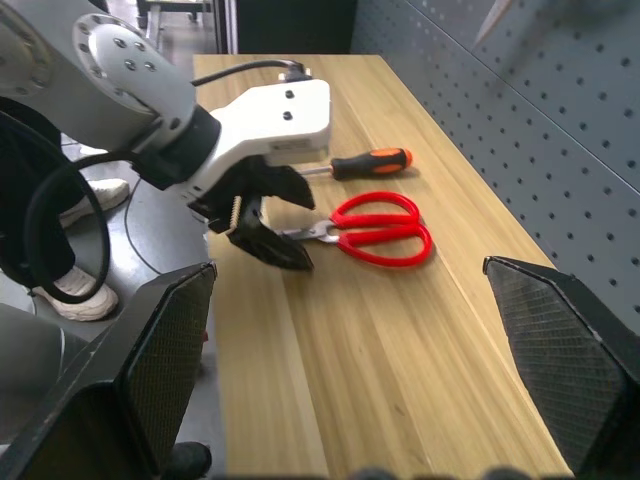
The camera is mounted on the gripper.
- Which lies at the greater depth: the spot at 261,252 or the spot at 410,42?
- the spot at 410,42
- How much distance separates the camera from the spot at 308,406 (cm)? Say it as you would aloud.
- twenty-four centimetres
- the spot at 474,391 further from lens than the spot at 262,465
Return a boolean.
- true
- The spot at 115,110 and the spot at 320,255: which one is nearer to the camera?
- the spot at 115,110
